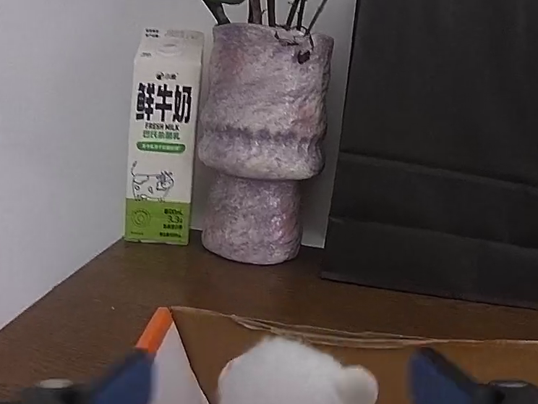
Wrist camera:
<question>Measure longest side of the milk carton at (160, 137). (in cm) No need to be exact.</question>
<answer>It's 24 centimeters long.</answer>
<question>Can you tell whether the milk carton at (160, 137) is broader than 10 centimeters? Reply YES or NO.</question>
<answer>NO</answer>
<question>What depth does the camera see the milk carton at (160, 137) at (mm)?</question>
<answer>I'd say 560 millimeters.</answer>
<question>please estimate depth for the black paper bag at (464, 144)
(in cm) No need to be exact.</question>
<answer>I'd say 50 centimeters.</answer>
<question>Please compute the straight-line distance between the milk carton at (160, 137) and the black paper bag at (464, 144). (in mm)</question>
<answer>Estimated: 312 millimeters.</answer>
